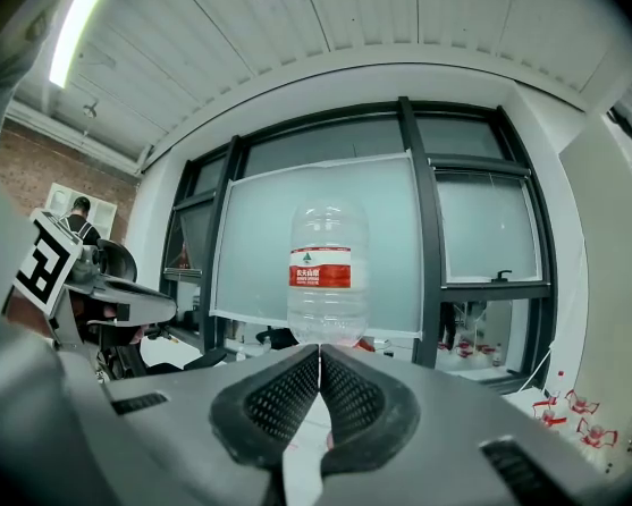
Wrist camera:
### Looking at this photo, what's the depth of the spot at pixel (365, 202)? Tell me briefly.
I'd estimate 106 cm.

### Measure the spot at pixel (365, 161) to the spot at pixel (365, 202), straight line. Tell me briefly.
About 33 cm, straight-line.

### Tell me how far it is between the spot at pixel (192, 368) and the spot at pixel (204, 162). Tell me briefly.
Around 227 cm, point to point.

### I need the actual distance from the spot at pixel (381, 221) to the spot at pixel (482, 291), not the on-screen one. Tell me briefly.
72 cm

### Depth reading at the spot at pixel (204, 162)? Tell me briefly.
About 184 cm.

### Which has the larger depth value, the spot at pixel (482, 291) or the spot at pixel (306, 253)? Tell me briefly.
Looks like the spot at pixel (482, 291).

### Which is farther away in this picture, the spot at pixel (381, 221) or the spot at pixel (192, 368)? Tell me briefly.
The spot at pixel (381, 221) is the farther one.

